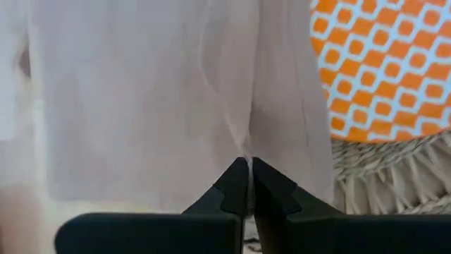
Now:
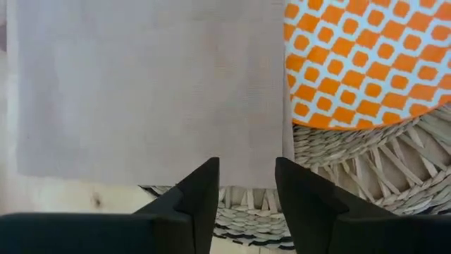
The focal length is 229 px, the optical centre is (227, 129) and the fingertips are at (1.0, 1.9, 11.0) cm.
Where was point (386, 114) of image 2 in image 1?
[425, 124]
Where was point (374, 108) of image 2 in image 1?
[411, 118]
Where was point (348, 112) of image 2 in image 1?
[385, 124]
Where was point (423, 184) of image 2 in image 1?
out of view
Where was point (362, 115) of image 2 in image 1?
[400, 126]
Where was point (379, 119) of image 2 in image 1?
[418, 130]
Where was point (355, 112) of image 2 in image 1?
[392, 124]
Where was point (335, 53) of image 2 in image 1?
[366, 66]
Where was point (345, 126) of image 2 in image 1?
[384, 139]
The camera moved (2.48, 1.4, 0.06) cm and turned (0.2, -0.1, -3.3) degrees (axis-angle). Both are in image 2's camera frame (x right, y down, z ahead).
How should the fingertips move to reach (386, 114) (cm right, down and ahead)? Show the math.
Same point in image 1: (425, 124)
Lens distortion: small
With the camera's turn undone = (425, 124) rotated by (-0.2, 0.1, 3.3) degrees = (426, 136)
Parallax in x = 426 - 386 = 40 px
Pixels from centre = 426 - 227 = 199 px
Depth = (focal length * move right - pixels from centre * move ahead) / parallax = (229 * 2.48 - 199 * 0.06) / 40 = (567.92 - 11.94) / 40 = 555.98 / 40 = 13.9 cm
Right of the camera = (x - centre x) * depth / focal length = (386 - 227) * 13.9 / 229 = 9.7 cm
Down from the camera = (y - centre y) * depth / focal length = (114 - 129) * 13.9 / 229 = -0.9 cm
From the fingertips = (right, down, depth) - fingertips = (9.7, -0.9, 13.9) - (1.0, 1.9, 11.0) = (8.7, -2.8, 2.9) cm
Would the fingertips close on that exact spot? no
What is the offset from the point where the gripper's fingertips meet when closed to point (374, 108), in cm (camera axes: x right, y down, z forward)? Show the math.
Same point in image 1: (411, 118)
Lens distortion: small
With the camera's turn undone = (411, 118) rotated by (-0.2, 0.1, 3.3) degrees = (412, 129)
Parallax in x = 412 - 374 = 38 px
Pixels from centre = 412 - 227 = 185 px
Depth = (focal length * move right - pixels from centre * move ahead) / parallax = (229 * 2.48 - 185 * 0.06) / 38 = (567.92 - 11.1) / 38 = 556.82 / 38 = 14.7 cm
Right of the camera: about 9.6 cm
Down from the camera: about -1.4 cm
From the fingertips = (right, down, depth) - fingertips = (9.6, -1.4, 14.7) - (1.0, 1.9, 11.0) = (8.6, -3.3, 3.7) cm
Would the fingertips close on that exact spot? no
